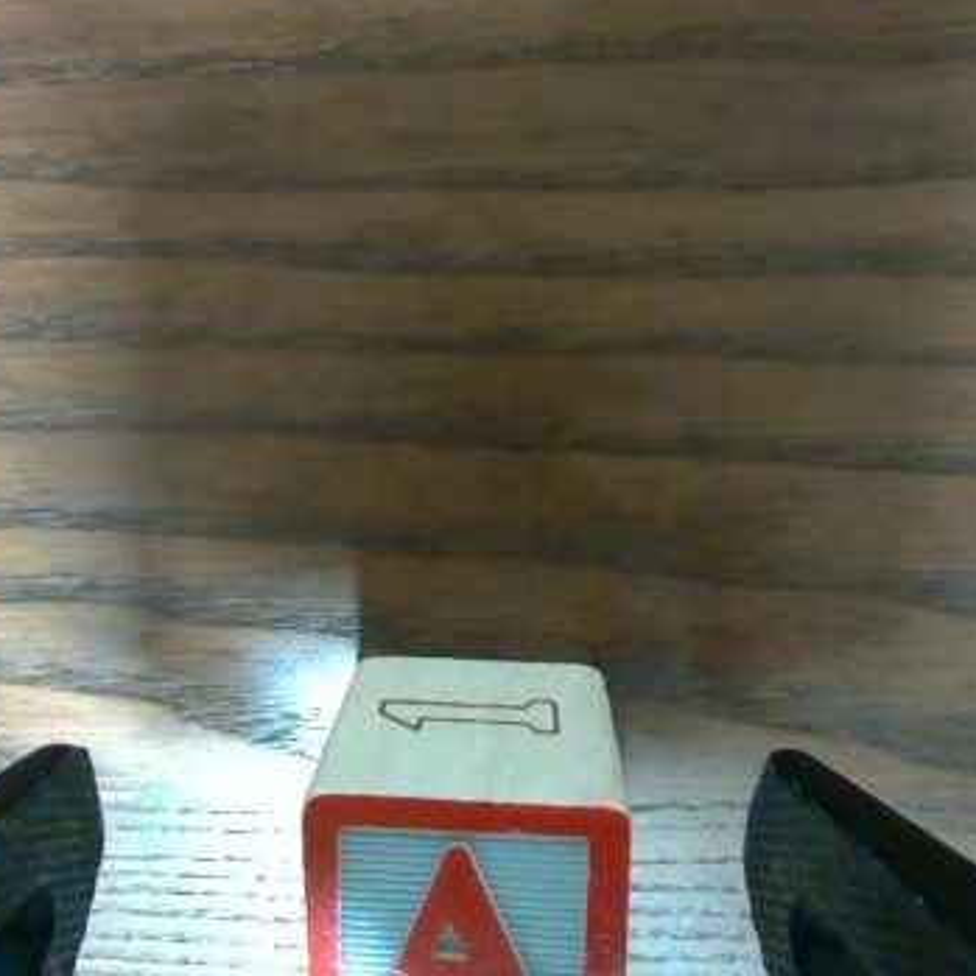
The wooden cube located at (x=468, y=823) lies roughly 0.017 m from the fingertips.
